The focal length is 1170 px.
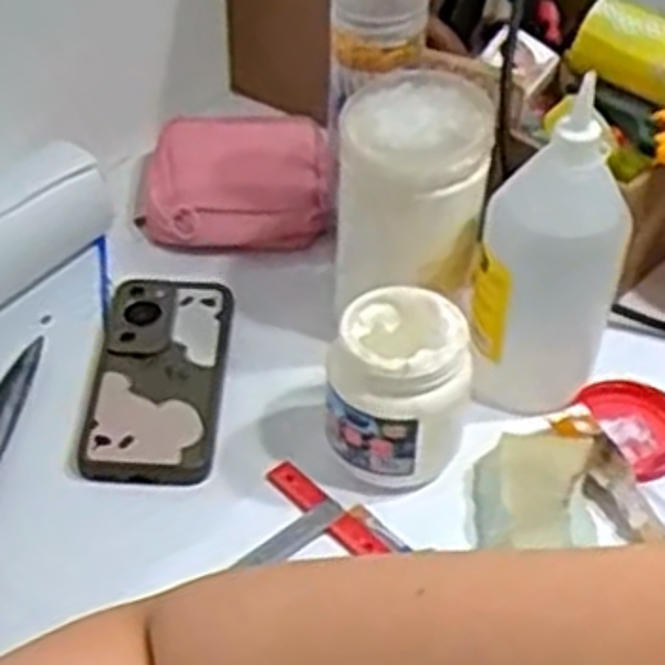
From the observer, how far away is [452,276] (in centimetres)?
72.3

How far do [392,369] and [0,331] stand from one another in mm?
293

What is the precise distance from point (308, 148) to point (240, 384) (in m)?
0.217

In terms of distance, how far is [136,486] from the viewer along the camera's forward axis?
66.7cm

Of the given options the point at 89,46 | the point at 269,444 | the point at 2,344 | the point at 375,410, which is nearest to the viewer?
the point at 375,410

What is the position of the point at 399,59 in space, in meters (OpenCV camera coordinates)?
(0.038, -0.156, 0.709)

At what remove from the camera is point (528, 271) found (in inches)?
25.99

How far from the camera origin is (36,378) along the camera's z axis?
72.2cm

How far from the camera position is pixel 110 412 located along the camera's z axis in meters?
0.694

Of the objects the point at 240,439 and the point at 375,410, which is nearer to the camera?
the point at 375,410

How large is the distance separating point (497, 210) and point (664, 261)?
0.206 m

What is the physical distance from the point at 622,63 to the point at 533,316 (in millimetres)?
230

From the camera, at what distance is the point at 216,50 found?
93.9 cm

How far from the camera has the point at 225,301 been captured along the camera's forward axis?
0.779m

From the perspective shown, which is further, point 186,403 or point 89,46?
point 89,46

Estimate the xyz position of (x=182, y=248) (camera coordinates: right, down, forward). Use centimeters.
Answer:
(-10.5, -5.8, 82.8)

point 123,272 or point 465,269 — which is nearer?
point 465,269

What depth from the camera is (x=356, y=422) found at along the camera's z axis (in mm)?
633

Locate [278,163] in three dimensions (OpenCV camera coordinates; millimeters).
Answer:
(-39, -117, 844)

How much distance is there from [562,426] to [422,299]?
11.4 cm

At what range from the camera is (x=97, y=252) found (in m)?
0.818

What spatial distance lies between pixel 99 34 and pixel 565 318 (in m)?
0.440

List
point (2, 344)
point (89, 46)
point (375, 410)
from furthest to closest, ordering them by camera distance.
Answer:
1. point (89, 46)
2. point (2, 344)
3. point (375, 410)
